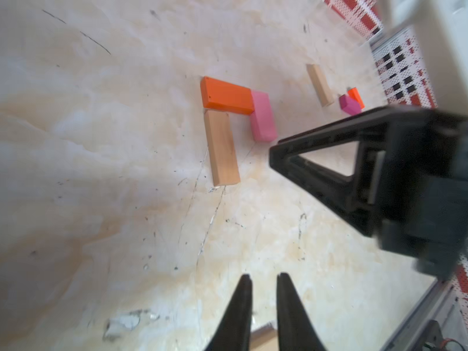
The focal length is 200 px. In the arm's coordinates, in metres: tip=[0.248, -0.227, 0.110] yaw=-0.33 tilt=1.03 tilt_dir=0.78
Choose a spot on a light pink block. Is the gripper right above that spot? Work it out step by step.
Light pink block: at (263, 127)
Where the gripper would land: (194, 275)
Offset right in the image: about 0.058 m
Offset up in the image: about 0.156 m
Image right, in the arm's axes = (cos(yaw), sin(yaw)) = (cos(-0.33), sin(-0.33)) = (0.946, -0.324)
Image up, in the arm's axes = (-sin(yaw), cos(yaw)) = (0.324, 0.946)
Move = offset right * image right + offset up * image up = 0.058 * (0.946, -0.324) + 0.156 * (0.324, 0.946) = (0.105, 0.129) m
New position = tip + move = (0.248, -0.227) + (0.105, 0.129) = (0.353, -0.098) m
Distance to move = sqrt(0.105^2 + 0.129^2) = 0.166 m
Lined up (within 0.02 m)? 0.166 >= 0.02, so no
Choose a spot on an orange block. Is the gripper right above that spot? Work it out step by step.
Orange block: at (226, 96)
Where the gripper would land: (194, 275)
Offset right in the image: about 0.006 m
Offset up in the image: about 0.172 m
Image right, in the arm's axes = (cos(yaw), sin(yaw)) = (cos(-0.33), sin(-0.33)) = (0.946, -0.324)
Image up, in the arm's axes = (-sin(yaw), cos(yaw)) = (0.324, 0.946)
Move = offset right * image right + offset up * image up = 0.006 * (0.946, -0.324) + 0.172 * (0.324, 0.946) = (0.061, 0.161) m
New position = tip + move = (0.248, -0.227) + (0.061, 0.161) = (0.309, -0.066) m
Distance to move = sqrt(0.061^2 + 0.161^2) = 0.172 m
Lined up (within 0.02 m)? 0.172 >= 0.02, so no
